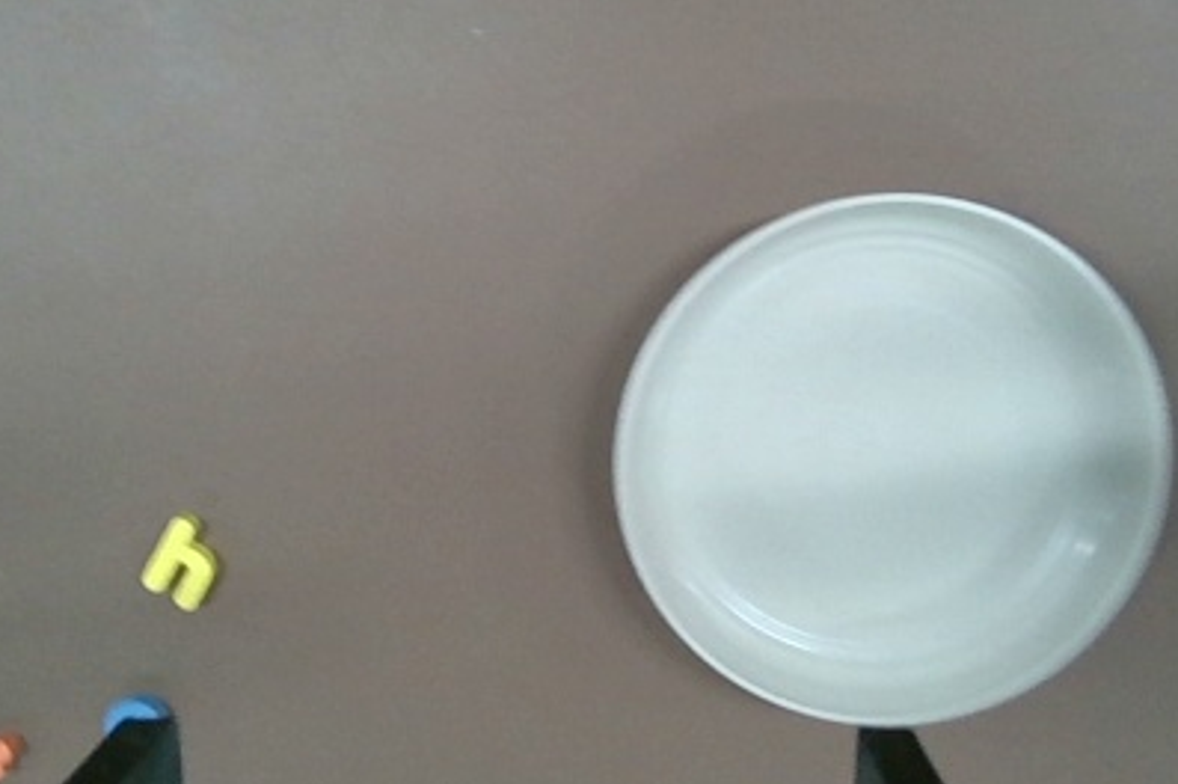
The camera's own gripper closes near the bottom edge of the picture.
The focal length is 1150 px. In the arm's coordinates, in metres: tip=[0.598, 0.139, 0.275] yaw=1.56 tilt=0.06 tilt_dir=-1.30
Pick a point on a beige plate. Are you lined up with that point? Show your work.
Beige plate: at (894, 458)
Going straight down, the gripper lands at: (613, 393)
Error right in the image ≈ 0.106 m
Error up in the image ≈ -0.025 m
Image right, in the arm's axes = (cos(yaw), sin(yaw)) = (cos(1.56), sin(1.56)) = (0.011, 1.000)
Image up, in the arm's axes = (-sin(yaw), cos(yaw)) = (-1.000, 0.011)
Move = error right × image right + error up × image up = 0.106 × (0.011, 1.000) + (-0.025) × (-1.000, 0.011) = (0.026, 0.106) m
Goal = tip + move = (0.598, 0.139) + (0.026, 0.106) = (0.624, 0.245) m
Length of the move = √(0.026² + 0.106²) = 0.109 m
Lined up (within 0.02 m)? 0.109 ≥ 0.02, so no
